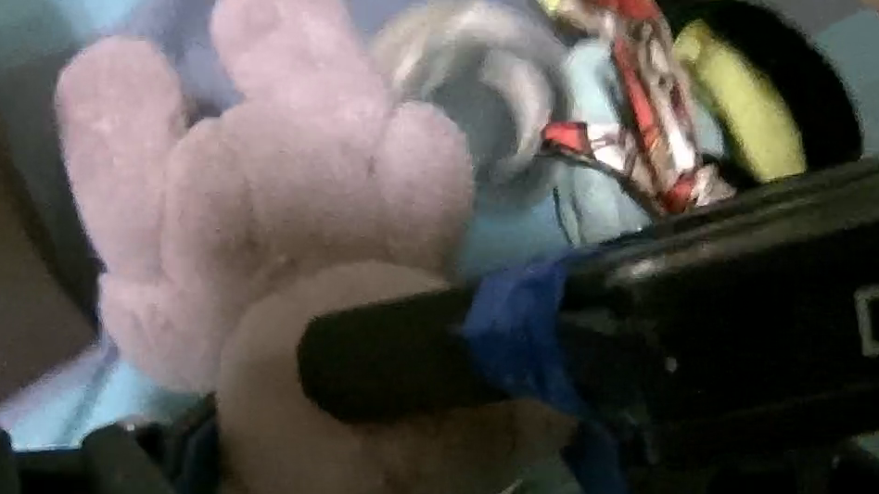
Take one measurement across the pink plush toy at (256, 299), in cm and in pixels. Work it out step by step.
True size ≈ 9.4 cm
Endpoints: (132, 361), (472, 192)
Apparent size = √((472 − 132)² + (361 − 192)²) = 380 px
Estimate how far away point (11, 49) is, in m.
0.267
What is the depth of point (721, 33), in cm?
24.3
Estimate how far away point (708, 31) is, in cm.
24.7
